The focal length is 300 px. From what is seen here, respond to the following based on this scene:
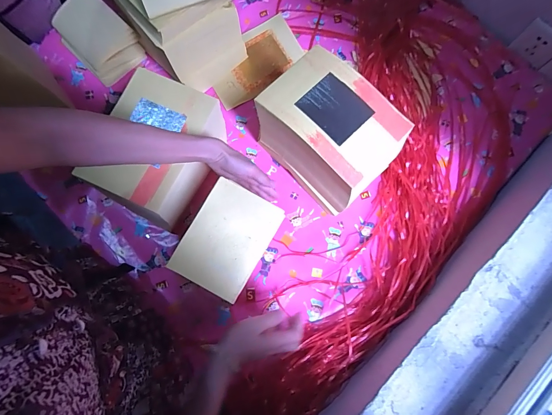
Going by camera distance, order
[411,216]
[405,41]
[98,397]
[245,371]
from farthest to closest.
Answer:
[405,41]
[411,216]
[245,371]
[98,397]

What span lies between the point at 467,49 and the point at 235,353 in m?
0.802

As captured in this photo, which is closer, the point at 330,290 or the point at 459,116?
the point at 330,290

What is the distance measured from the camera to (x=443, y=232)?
2.005 feet

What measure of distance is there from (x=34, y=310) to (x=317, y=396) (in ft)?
1.570

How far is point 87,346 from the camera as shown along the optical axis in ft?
0.966

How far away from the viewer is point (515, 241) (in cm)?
50.2

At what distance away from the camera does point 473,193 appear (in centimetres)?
64.4

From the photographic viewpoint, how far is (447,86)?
0.685 m

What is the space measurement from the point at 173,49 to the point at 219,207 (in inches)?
12.26

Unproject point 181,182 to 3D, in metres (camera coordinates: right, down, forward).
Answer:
(-0.166, -0.043, 0.536)

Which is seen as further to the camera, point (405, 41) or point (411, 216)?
point (405, 41)

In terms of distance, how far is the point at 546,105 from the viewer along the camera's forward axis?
69.1 centimetres

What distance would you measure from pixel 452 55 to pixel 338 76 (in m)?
0.373

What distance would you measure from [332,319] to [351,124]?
36.5cm

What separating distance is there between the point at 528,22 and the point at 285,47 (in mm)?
512

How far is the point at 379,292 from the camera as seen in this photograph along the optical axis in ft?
1.950

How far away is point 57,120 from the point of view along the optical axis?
0.328 m

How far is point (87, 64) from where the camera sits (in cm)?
67.9

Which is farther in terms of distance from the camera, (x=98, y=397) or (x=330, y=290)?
(x=330, y=290)

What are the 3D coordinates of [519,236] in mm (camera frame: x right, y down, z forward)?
(403, 48, 504)

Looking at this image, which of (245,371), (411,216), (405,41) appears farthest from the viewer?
(405,41)

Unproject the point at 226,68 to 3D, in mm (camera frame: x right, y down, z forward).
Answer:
(-109, -307, 671)
